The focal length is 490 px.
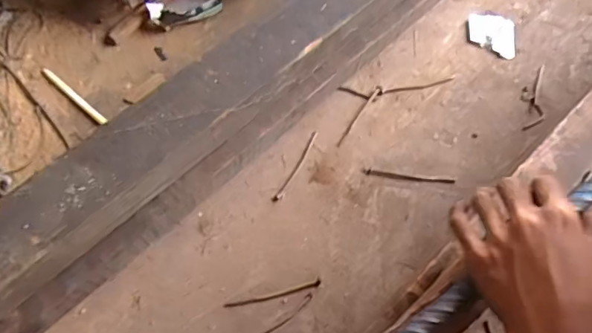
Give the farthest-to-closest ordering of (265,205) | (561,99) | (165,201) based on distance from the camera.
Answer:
(561,99) → (265,205) → (165,201)

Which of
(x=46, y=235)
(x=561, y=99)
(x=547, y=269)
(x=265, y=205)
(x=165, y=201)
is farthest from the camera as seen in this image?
(x=561, y=99)

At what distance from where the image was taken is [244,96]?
489 millimetres

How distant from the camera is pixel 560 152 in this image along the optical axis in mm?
483

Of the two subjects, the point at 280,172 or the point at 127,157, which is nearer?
the point at 127,157

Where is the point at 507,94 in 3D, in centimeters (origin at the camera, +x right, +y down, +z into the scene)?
(27.1, -9.2, 62.9)

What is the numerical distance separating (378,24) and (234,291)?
35.4cm

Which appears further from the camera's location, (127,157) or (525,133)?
(525,133)

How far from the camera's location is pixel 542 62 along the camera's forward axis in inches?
25.71

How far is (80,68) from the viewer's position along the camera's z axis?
0.622 m

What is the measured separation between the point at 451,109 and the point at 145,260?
1.343 ft

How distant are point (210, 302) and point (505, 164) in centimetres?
37.3

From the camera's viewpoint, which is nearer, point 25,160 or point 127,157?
point 127,157

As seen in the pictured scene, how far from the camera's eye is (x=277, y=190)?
56.6 centimetres

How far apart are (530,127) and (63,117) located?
574 mm

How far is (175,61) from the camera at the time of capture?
2.078 feet

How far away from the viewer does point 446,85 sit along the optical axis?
632 mm

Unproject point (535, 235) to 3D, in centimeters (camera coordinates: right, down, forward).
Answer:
(16.2, 4.7, 33.1)

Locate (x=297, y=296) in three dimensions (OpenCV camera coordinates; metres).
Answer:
(0.001, 0.137, 0.517)

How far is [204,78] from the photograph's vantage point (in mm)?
495

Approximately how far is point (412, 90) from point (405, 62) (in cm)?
4.4

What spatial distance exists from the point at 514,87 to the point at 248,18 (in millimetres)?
366

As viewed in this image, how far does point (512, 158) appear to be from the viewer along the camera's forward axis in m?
0.585
